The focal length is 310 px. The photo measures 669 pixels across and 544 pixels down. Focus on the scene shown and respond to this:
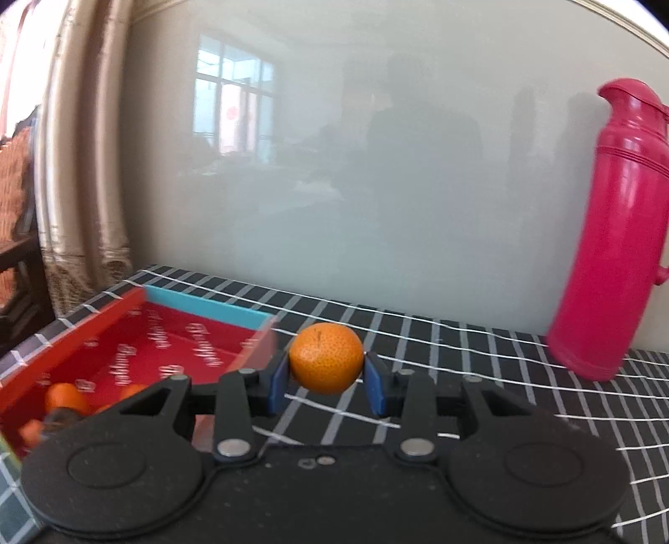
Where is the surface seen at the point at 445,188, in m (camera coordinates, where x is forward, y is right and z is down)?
(0.379, 0.157, -0.127)

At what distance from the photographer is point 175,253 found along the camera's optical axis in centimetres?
54.9

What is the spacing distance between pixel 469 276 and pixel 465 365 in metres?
0.144

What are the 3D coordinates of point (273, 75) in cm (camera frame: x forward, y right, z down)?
(38.4, -7.9, -30.9)

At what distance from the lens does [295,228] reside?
462 millimetres

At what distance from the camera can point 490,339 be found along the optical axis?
36.5cm

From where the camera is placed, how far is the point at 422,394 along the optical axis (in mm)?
80

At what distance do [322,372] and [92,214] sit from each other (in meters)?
0.605

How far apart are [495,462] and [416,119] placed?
0.407 metres

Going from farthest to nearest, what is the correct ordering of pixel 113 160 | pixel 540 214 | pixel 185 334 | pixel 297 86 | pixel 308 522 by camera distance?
pixel 113 160 > pixel 297 86 > pixel 540 214 > pixel 185 334 > pixel 308 522

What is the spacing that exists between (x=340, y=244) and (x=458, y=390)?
37.7 cm

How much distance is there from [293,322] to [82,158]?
510 mm

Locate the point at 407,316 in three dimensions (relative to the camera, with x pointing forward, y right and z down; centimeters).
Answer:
(41.1, 10.9, 4.2)

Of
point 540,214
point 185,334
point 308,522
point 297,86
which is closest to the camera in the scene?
point 308,522

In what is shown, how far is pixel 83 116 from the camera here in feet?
1.260

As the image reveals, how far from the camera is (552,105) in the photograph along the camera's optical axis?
11.19 inches

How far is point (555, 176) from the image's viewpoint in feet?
1.051

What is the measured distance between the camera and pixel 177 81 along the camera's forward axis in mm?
423

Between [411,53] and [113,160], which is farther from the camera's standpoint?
[113,160]

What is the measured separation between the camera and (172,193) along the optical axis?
50.5 cm

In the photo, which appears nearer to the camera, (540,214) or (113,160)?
(540,214)

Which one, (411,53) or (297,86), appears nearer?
(411,53)

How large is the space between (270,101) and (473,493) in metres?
0.485
